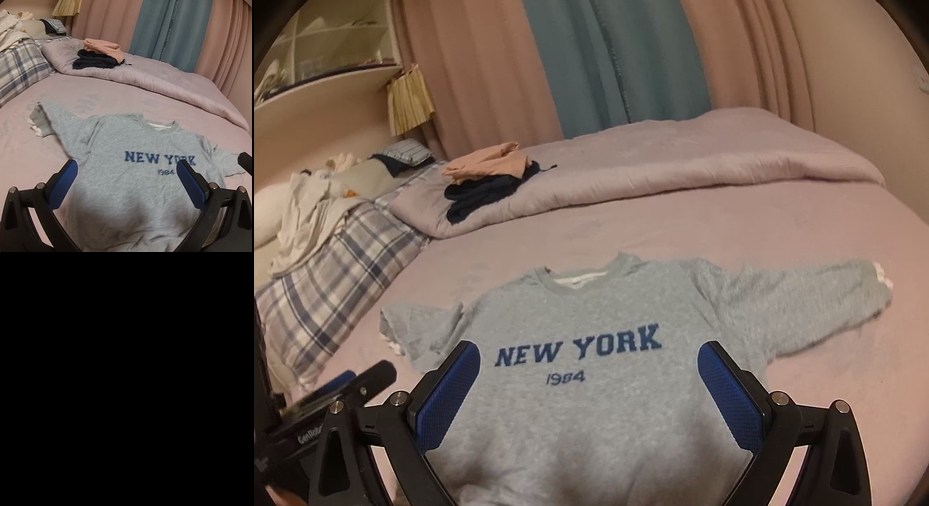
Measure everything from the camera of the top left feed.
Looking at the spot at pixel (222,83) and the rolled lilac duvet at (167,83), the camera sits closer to the rolled lilac duvet at (167,83).
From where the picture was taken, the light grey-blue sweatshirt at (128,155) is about 29 cm away.
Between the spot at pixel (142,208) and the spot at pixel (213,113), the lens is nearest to the spot at pixel (142,208).
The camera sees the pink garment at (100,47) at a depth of 56 cm.
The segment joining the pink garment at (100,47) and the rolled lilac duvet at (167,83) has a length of 43 cm.
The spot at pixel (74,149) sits 23 cm from the camera.
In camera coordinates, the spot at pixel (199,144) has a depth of 37 cm.
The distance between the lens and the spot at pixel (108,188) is 21 cm.
